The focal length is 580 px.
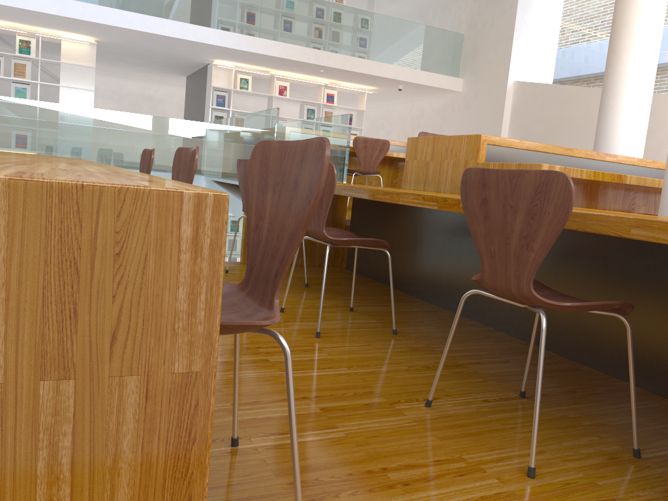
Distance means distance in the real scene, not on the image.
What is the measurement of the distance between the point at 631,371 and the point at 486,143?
6.54 ft

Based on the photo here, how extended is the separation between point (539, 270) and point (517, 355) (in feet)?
1.32

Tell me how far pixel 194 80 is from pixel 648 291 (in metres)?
9.87

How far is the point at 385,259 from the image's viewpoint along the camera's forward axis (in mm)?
3637

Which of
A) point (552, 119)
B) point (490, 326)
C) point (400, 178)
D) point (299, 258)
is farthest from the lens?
point (552, 119)

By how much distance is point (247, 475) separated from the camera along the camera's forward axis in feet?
3.95

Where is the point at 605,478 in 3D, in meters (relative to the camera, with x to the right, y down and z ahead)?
(0.63, 0.53, 1.34)

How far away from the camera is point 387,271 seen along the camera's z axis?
3.61 m

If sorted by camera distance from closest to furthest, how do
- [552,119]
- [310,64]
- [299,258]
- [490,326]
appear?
[490,326]
[299,258]
[552,119]
[310,64]

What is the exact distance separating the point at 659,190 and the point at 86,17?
22.8 feet

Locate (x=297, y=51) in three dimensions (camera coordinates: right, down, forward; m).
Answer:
(-0.55, -2.98, 8.66)

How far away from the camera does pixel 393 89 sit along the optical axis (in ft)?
34.4

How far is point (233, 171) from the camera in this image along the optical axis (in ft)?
12.7

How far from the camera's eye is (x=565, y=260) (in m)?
2.36

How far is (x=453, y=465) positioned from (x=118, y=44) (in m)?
8.94

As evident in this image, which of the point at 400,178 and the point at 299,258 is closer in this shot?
the point at 299,258

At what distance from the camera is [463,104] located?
32.7 feet

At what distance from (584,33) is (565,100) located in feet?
3.28

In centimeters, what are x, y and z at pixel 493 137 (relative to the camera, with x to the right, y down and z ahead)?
(90, -64, 326)

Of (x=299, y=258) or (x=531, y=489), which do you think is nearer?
(x=531, y=489)

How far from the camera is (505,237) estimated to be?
1.43m

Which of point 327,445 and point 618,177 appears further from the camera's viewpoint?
point 618,177

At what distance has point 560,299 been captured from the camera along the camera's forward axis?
154 centimetres
